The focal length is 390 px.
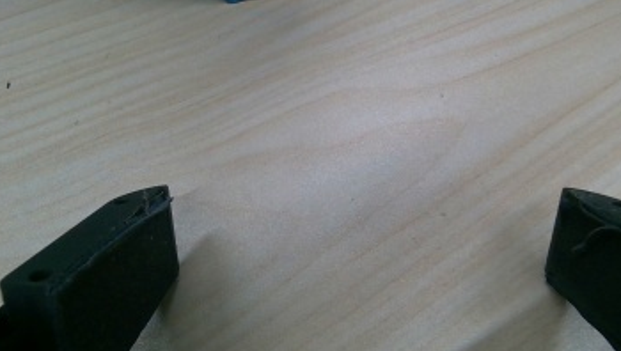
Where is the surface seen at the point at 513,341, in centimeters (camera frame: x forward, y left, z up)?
(8.7, -4.8, -3.9)

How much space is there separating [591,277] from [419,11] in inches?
4.06

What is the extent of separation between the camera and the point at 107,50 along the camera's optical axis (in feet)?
0.44

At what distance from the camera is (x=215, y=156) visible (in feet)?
0.37

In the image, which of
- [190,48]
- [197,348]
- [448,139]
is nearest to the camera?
[197,348]

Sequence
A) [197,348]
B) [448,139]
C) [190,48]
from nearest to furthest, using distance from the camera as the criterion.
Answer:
[197,348] → [448,139] → [190,48]

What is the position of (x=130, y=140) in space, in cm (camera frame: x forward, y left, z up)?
(11.8, 5.4, 1.0)

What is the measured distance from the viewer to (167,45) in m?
0.13

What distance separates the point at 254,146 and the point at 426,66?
6.2 cm

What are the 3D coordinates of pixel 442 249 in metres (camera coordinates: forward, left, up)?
(0.098, -0.034, -0.019)

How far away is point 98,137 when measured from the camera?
4.67 inches

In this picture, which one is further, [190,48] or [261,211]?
[190,48]

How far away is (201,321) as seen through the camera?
0.306ft

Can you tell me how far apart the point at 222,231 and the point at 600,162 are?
108 millimetres

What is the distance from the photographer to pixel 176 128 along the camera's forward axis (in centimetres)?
11.9

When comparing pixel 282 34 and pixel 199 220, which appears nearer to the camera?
pixel 199 220

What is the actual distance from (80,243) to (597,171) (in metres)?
0.13

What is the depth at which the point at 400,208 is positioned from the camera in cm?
10.3

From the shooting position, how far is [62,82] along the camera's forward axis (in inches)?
5.08

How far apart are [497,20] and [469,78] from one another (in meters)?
0.03

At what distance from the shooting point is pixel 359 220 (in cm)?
10.2

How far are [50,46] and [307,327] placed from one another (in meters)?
0.13

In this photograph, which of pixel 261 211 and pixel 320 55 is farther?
pixel 320 55
